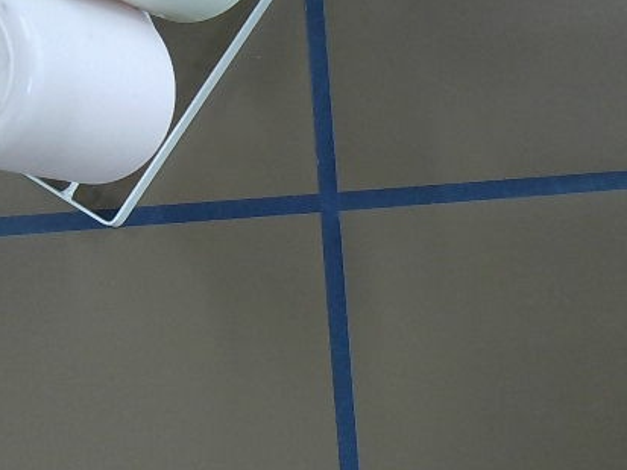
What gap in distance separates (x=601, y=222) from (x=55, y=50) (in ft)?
0.919

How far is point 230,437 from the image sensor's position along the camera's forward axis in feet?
1.187

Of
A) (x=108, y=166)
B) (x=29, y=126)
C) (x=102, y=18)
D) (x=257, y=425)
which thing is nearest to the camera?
(x=29, y=126)

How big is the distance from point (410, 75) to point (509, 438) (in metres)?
0.197

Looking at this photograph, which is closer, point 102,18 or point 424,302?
point 102,18

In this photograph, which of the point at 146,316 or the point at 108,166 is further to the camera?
the point at 146,316

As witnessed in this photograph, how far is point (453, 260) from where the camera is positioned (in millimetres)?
369

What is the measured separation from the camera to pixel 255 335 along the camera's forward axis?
365 millimetres

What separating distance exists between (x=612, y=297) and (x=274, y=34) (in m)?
0.225

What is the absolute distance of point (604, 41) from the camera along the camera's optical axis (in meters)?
0.377

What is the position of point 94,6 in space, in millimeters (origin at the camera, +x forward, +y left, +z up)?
(247, 76, 79)

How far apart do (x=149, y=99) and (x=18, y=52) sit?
0.204ft

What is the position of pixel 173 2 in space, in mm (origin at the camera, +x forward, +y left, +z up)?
(274, 54, 89)

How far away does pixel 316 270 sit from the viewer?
36.8cm

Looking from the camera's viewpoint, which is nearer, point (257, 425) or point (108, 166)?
point (108, 166)

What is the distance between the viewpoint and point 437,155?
37.2 cm

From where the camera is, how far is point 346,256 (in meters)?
0.368

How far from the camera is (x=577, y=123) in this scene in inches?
14.72

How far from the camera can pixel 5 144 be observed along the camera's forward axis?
218mm

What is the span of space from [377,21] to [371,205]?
97 millimetres

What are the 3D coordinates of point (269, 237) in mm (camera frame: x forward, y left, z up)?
(369, 23, -1)

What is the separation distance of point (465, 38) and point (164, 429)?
0.847 ft

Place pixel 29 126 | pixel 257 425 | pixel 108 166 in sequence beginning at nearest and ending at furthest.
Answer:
pixel 29 126, pixel 108 166, pixel 257 425
